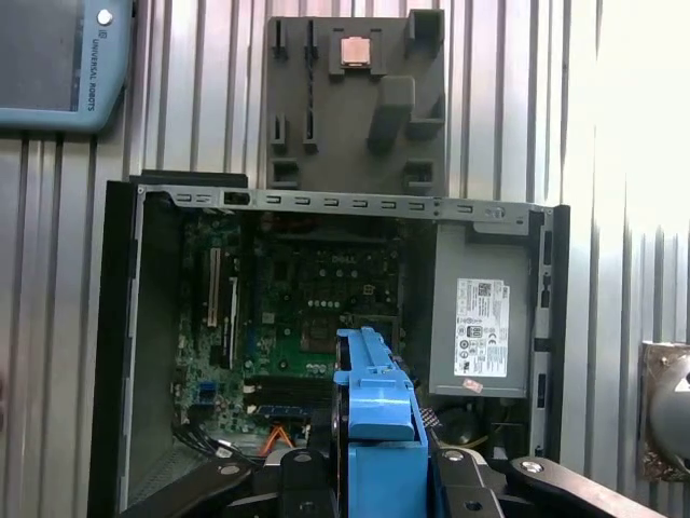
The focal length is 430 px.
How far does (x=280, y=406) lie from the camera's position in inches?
18.19

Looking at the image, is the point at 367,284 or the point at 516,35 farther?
the point at 516,35

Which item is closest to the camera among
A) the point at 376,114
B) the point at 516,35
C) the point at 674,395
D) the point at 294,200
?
the point at 294,200

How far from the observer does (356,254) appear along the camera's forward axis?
0.48m

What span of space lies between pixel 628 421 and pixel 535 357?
27.8cm

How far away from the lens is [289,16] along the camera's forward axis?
1.639 ft

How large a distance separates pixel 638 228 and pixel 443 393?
1.167 ft

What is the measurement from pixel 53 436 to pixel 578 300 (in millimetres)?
637

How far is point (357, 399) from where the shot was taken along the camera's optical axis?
0.13 metres

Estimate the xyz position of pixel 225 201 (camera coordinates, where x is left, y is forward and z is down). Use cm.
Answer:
(8.9, 32.6, -4.8)

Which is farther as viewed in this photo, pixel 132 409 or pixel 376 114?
pixel 376 114

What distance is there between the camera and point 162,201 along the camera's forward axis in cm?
38.0

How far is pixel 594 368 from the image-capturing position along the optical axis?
0.50 metres

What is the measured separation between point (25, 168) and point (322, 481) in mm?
569

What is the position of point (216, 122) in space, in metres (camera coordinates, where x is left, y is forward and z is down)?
(0.149, 0.503, -0.167)

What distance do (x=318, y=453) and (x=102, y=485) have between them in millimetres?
294

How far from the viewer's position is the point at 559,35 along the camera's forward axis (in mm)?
514

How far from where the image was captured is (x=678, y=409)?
46.4 centimetres

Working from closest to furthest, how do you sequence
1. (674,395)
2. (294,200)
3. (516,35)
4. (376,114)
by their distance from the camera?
(294,200) → (376,114) → (674,395) → (516,35)

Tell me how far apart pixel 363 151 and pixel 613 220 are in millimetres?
312

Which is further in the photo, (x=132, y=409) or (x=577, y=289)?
(x=577, y=289)

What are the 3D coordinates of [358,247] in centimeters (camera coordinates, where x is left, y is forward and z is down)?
(-1.8, 48.1, -1.8)

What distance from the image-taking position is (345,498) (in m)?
0.12
